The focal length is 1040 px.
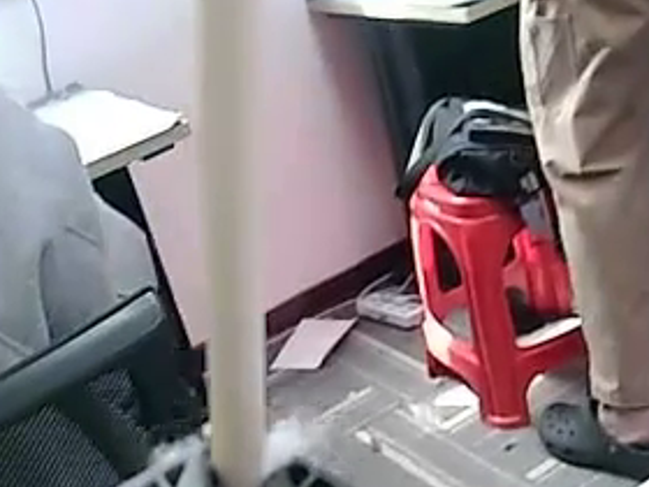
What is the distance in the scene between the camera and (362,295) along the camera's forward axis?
2.54 meters

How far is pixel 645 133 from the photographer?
5.064ft

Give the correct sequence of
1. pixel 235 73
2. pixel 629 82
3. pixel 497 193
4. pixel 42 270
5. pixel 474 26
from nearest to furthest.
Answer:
pixel 235 73 < pixel 42 270 < pixel 629 82 < pixel 497 193 < pixel 474 26

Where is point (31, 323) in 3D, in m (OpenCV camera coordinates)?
(-0.214, 0.058, 0.754)

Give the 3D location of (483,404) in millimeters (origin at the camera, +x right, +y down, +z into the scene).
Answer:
(296, 301, 1953)

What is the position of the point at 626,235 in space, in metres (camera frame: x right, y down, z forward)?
(0.450, -0.011, 1.578)

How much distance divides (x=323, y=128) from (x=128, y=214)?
0.70 m

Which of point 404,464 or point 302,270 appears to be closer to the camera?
point 404,464

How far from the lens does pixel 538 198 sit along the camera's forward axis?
188.6cm

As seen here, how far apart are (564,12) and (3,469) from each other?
1.12 m

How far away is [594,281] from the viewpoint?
1623mm

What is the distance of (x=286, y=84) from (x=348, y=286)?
1.719ft

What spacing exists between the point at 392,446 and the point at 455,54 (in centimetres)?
84.8

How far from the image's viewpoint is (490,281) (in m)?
1.88

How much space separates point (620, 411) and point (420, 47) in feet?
3.15

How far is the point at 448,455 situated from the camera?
6.185 feet

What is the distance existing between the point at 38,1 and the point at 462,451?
1168mm

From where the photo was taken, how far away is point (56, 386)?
0.53 m

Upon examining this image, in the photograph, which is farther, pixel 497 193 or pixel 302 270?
pixel 302 270

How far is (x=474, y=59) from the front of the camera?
2.23 m

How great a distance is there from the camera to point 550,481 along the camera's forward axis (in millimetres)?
1753

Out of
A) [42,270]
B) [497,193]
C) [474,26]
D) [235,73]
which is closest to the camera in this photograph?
[235,73]

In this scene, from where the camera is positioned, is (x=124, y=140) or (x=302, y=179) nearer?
(x=124, y=140)
